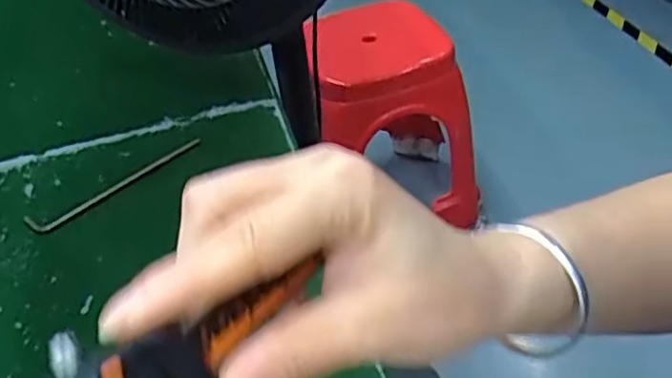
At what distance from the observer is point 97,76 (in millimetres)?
692

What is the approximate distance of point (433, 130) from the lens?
157.6cm

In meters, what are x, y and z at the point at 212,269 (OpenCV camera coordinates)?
(-0.033, 0.022, 0.187)

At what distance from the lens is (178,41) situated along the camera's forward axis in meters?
0.625

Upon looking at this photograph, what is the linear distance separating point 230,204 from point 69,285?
11.97 inches

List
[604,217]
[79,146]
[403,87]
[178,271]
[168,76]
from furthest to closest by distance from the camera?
[403,87] > [168,76] > [79,146] > [604,217] > [178,271]

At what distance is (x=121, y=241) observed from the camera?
502 mm

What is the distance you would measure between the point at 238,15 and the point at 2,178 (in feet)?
0.772

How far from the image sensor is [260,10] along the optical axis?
0.564 m

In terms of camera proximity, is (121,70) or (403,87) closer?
(121,70)

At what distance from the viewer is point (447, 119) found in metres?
1.343

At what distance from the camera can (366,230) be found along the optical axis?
0.209 m

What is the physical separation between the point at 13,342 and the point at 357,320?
12.55 inches

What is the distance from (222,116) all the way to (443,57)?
75.0 cm

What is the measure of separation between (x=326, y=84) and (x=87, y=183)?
2.302 ft

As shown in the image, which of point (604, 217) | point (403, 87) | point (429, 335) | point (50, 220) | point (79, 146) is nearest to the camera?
point (429, 335)

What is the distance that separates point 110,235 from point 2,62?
300 millimetres

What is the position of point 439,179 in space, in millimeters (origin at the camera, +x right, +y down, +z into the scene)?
(243, -21, 1635)

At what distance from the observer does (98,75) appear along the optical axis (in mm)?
691

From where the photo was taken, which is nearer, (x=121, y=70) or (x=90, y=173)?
(x=90, y=173)

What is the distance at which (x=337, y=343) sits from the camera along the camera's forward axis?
0.662 ft

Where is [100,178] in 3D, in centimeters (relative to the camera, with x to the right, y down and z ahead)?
(-19.0, -0.8, 56.2)

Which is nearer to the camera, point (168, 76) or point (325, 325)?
point (325, 325)
